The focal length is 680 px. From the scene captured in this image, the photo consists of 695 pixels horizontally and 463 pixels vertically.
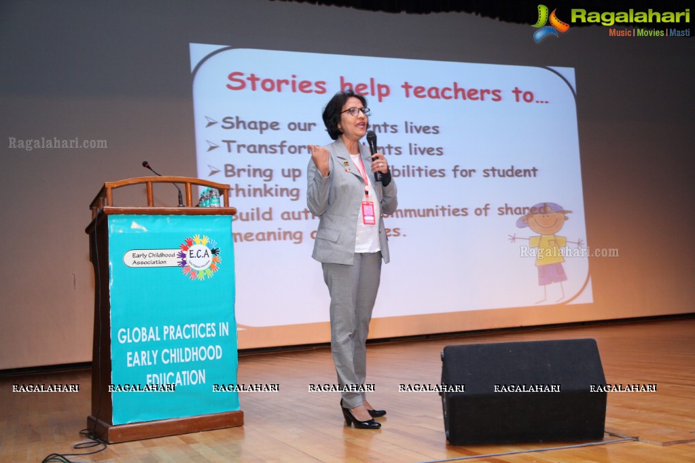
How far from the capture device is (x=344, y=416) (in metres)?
2.64

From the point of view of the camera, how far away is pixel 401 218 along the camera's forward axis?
6.30 metres

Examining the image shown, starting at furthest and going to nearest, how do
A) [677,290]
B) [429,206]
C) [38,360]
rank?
[677,290], [429,206], [38,360]

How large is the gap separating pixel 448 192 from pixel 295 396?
3534 millimetres

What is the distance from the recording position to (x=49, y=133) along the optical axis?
549 centimetres

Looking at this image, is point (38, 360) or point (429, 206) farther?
point (429, 206)

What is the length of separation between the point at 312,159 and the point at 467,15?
5.03 m

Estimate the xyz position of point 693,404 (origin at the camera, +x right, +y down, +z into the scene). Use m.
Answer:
(1.34, 0.67, 2.61)

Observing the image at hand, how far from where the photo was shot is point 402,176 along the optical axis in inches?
248

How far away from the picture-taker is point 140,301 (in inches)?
99.7

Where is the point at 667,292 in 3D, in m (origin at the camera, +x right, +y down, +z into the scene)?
(3.63, 0.70, 7.67)

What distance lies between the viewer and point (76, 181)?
5559 mm

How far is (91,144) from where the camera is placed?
559 cm

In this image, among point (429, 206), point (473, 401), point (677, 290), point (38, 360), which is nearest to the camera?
point (473, 401)

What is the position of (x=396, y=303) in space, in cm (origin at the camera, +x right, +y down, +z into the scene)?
(46, 67, 631)

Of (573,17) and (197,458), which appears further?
(573,17)

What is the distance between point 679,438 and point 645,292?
5.97m

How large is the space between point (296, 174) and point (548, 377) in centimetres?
417

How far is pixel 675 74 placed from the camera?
788cm

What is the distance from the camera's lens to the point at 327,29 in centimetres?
634

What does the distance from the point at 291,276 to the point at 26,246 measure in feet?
7.08

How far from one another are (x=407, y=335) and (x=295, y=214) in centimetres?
161

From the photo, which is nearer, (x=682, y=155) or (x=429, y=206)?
(x=429, y=206)
